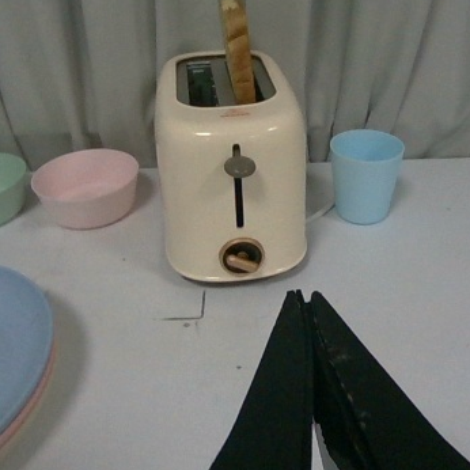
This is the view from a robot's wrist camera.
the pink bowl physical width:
4.4 inches
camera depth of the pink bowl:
25.5 inches
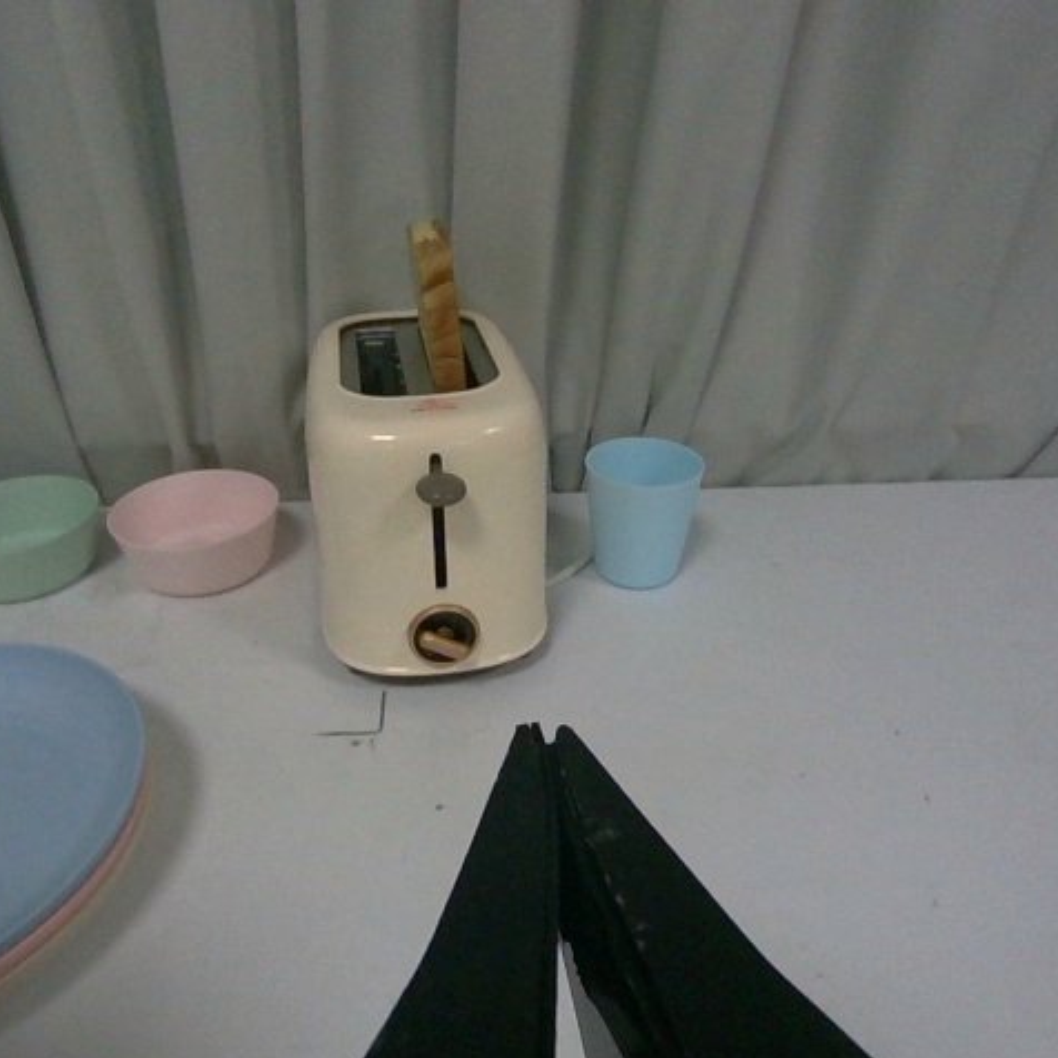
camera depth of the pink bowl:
26.1 inches
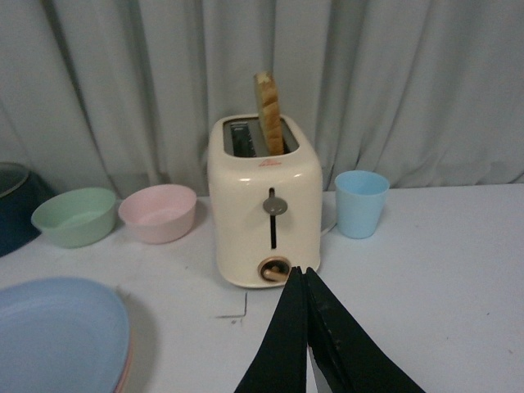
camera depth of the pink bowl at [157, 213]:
21.7 inches
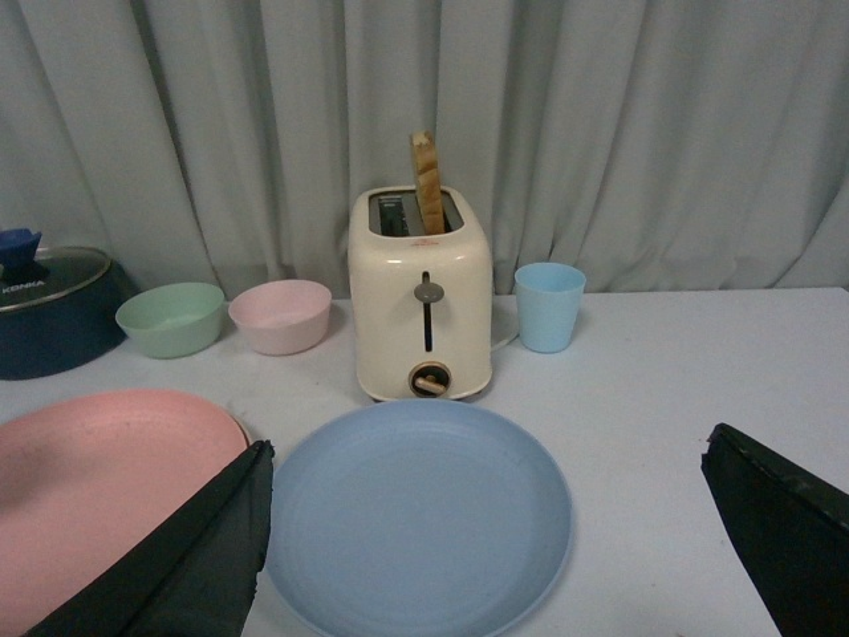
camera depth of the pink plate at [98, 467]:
17.8 inches
